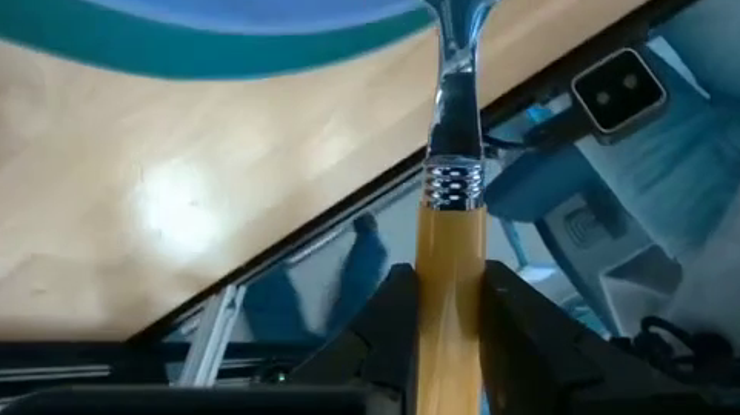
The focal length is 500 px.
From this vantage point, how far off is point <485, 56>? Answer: 0.280m
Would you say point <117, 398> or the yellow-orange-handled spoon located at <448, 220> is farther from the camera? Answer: The yellow-orange-handled spoon located at <448, 220>
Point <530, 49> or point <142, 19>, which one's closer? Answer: Point <142, 19>
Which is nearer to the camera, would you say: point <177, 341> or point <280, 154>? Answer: Point <280, 154>
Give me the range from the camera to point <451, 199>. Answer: 0.095m
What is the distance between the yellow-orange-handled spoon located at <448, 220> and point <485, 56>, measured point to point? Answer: 0.212m
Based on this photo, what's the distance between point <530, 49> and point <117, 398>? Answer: 0.299m
